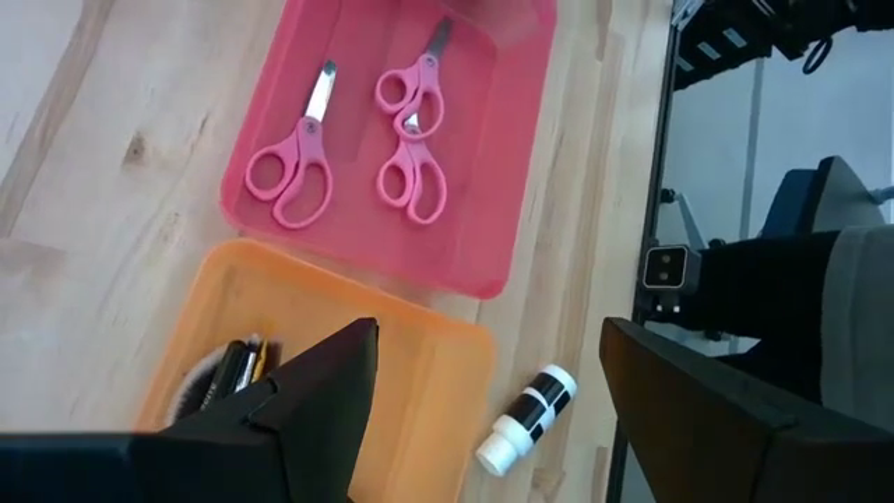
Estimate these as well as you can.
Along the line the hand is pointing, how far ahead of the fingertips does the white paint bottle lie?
~0.191 m
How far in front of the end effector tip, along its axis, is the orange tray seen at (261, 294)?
~0.170 m
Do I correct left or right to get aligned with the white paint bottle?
Right
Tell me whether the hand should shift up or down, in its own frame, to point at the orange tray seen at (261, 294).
Down
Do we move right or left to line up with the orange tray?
Left
